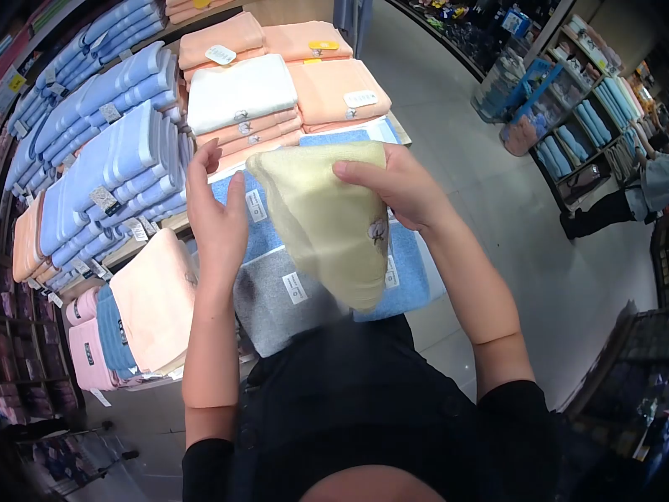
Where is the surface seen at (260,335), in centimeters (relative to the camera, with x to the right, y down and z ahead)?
(-12.3, 14.0, 39.9)

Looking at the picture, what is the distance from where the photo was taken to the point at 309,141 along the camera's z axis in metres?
0.44

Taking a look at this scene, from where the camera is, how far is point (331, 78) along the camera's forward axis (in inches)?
17.14

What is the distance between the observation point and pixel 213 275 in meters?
0.22

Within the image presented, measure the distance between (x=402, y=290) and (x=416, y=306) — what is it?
4.7 centimetres

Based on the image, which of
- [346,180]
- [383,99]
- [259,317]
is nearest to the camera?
[346,180]

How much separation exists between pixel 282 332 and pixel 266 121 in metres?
0.36

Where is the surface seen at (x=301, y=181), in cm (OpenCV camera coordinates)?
(-3.2, -6.7, 24.2)

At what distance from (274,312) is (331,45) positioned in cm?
57.9

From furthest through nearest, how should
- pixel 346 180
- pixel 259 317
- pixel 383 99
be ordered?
pixel 383 99 → pixel 259 317 → pixel 346 180

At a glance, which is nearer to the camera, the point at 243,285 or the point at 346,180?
the point at 346,180

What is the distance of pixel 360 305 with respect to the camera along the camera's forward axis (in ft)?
0.92

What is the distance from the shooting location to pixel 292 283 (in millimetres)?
427

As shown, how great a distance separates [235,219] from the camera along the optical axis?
0.733ft

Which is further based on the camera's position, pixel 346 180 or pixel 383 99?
pixel 383 99

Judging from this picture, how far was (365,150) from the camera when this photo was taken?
0.697ft

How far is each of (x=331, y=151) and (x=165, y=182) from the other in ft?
0.95

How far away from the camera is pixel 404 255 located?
1.417 feet

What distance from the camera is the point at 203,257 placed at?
22.1cm

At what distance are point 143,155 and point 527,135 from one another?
2571mm

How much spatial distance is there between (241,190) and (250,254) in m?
0.20

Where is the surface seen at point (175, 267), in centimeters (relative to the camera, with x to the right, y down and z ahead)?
(-23.3, 2.4, 32.6)
